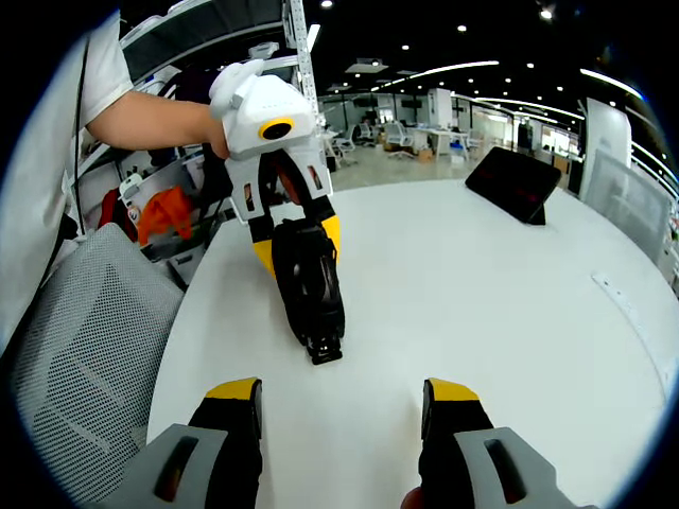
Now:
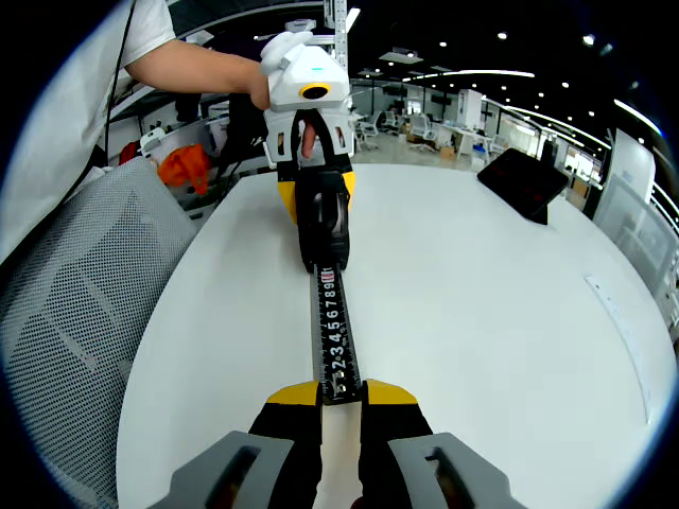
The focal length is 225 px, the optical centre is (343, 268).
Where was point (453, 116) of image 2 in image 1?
[426, 117]
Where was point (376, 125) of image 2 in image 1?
[352, 139]
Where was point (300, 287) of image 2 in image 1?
[298, 357]
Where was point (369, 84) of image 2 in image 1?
[339, 99]
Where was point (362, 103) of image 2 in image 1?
[335, 119]
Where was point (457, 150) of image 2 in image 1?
[435, 151]
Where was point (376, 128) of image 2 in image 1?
[352, 143]
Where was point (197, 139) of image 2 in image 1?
[176, 181]
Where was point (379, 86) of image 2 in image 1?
[349, 99]
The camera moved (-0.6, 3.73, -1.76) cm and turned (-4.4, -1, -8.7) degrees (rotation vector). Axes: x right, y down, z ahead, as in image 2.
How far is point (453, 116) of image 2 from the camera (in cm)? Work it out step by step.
In image 1: (426, 117)
Lens distortion: too large to triangulate
Depth by eye ≈ 408.4 cm
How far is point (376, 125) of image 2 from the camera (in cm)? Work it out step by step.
In image 1: (352, 139)
Lens distortion: too large to triangulate
Depth by eye ≈ 438.4 cm
